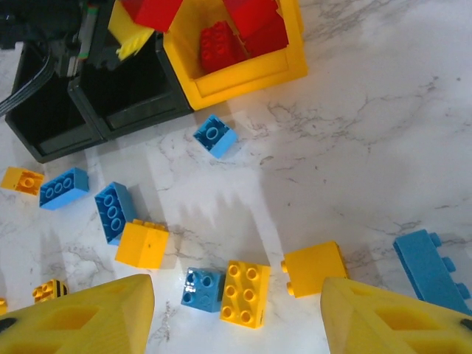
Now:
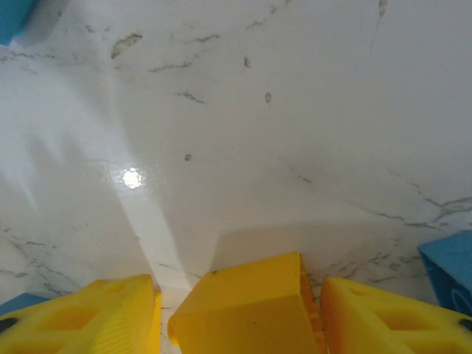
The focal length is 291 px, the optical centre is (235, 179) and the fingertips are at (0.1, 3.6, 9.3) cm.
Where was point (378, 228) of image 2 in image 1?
[374, 236]
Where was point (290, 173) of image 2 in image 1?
[334, 211]
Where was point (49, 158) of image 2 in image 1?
[225, 204]
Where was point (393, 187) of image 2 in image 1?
[379, 217]
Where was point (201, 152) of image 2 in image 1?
[295, 202]
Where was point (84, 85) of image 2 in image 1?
[246, 175]
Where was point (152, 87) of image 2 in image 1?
[275, 176]
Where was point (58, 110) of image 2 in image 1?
[233, 184]
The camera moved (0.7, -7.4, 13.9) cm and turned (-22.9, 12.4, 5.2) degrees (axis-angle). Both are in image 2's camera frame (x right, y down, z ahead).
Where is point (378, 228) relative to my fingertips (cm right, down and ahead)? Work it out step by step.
Match in image 1: (374, 236)
Lens distortion: small
Without the rotation = (374, 236) rotated by (22.9, -12.4, -5.2) degrees = (302, 109)
Disparity in y = 109 - 228 = -119 px
Pixels from centre = 109 - 179 = -70 px
Depth = (focal length × move down - pixels from centre × move ahead) / disparity = (291 × (-7.4) - (-70) × 13.9) / (-119) = (-2153.4 - (-973)) / (-119) = -1180.4 / (-119) = 9.9 cm
Right of the camera = (x - centre x) × depth / focal length = (378 - 235) × 9.9 / 291 = 4.9 cm
Down from the camera = (y - centre y) × depth / focal length = (228 - 179) × 9.9 / 291 = 1.7 cm
Offset = (right, down, depth) - fingertips = (4.9, 1.7, 9.9) - (0.1, 3.6, 9.3) = (4.8, -1.9, 0.6) cm
Would closing now pinch that exact spot? maybe
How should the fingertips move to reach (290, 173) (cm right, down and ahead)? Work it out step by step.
Match in image 1: (334, 211)
Lens distortion: small
Without the rotation = (334, 211) rotated by (22.9, -12.4, -5.2) degrees = (267, 87)
Disparity in y = 87 - 173 = -86 px
Pixels from centre = 87 - 179 = -92 px
Depth = (focal length × move down - pixels from centre × move ahead) / disparity = (291 × (-7.4) - (-92) × 13.9) / (-86) = (-2153.4 - (-1278.8)) / (-86) = -874.6 / (-86) = 10.2 cm
Right of the camera = (x - centre x) × depth / focal length = (290 - 235) × 10.2 / 291 = 1.9 cm
Down from the camera = (y - centre y) × depth / focal length = (173 - 179) × 10.2 / 291 = -0.2 cm
Offset = (right, down, depth) - fingertips = (1.9, -0.2, 10.2) - (0.1, 3.6, 9.3) = (1.8, -3.8, 0.9) cm
Would closing now pinch that exact spot? no
